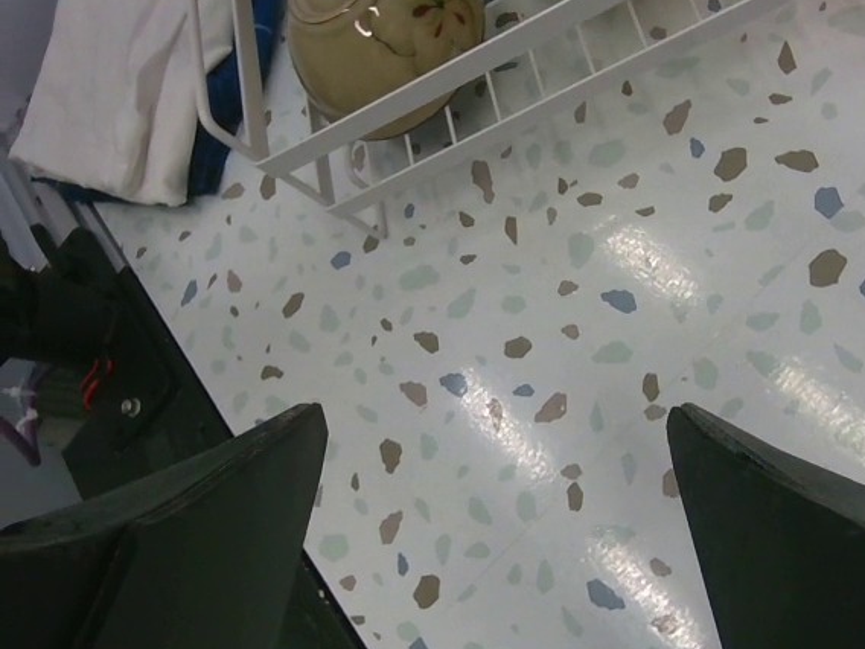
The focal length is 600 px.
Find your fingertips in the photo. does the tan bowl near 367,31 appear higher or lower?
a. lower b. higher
b. higher
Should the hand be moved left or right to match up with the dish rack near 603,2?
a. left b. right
b. right
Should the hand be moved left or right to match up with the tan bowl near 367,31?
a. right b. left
b. left
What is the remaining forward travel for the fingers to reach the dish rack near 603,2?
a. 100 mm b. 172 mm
b. 172 mm
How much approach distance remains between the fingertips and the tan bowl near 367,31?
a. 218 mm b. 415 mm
a. 218 mm
